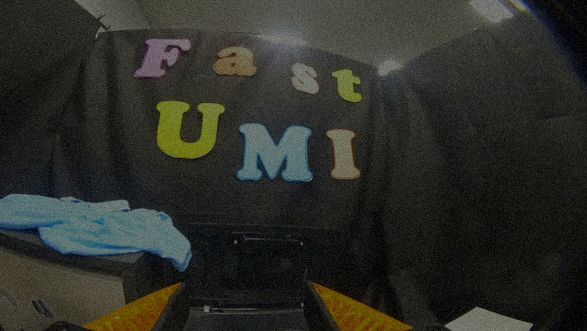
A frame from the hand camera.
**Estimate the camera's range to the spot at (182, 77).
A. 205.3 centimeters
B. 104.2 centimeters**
B

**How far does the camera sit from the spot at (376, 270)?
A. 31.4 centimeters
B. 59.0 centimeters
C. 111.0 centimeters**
C

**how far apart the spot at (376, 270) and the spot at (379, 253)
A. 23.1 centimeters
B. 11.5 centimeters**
B

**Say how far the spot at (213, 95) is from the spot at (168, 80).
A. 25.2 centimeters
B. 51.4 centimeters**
A

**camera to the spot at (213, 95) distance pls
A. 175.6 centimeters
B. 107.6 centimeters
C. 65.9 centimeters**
B

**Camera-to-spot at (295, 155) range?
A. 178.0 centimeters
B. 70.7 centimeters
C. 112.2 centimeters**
C

